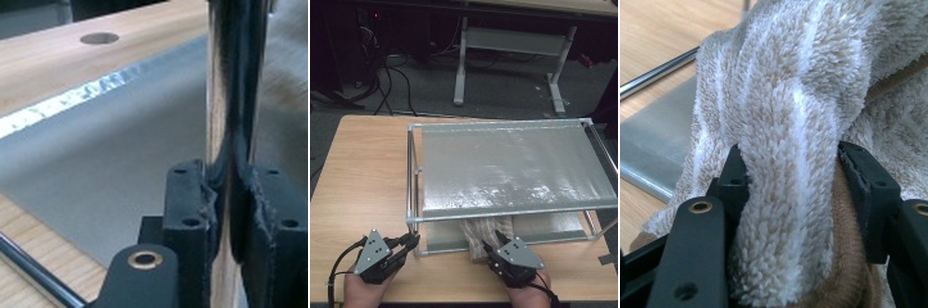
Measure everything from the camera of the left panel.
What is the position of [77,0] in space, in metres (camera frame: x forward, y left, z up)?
(2.119, 0.374, 0.756)

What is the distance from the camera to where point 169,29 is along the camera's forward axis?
0.574m

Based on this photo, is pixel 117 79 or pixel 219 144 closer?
pixel 219 144

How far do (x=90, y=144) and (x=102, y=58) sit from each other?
191 millimetres

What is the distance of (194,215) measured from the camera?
0.082 m

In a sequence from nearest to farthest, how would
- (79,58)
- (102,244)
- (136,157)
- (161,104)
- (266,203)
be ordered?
(266,203), (102,244), (136,157), (161,104), (79,58)

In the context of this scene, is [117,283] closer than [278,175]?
Yes

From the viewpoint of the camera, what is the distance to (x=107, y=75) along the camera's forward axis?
17.32 inches

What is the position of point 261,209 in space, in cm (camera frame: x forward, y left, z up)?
(8.4, -2.2, -1.2)

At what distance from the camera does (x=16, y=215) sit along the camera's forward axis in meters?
0.254

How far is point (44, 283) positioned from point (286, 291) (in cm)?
15.6

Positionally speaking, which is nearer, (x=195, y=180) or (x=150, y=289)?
(x=150, y=289)

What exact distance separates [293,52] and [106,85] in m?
0.242

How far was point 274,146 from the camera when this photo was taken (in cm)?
31.0

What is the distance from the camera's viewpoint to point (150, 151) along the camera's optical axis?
0.309 meters

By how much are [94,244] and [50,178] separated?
7.4 cm

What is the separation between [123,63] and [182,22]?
0.181 meters

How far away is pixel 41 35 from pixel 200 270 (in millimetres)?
539

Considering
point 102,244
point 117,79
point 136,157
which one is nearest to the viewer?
point 102,244

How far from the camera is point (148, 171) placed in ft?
0.946

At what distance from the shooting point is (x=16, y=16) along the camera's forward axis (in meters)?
1.730

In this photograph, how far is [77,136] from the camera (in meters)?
0.331

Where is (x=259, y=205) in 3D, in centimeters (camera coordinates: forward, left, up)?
(8.5, -2.2, -1.1)
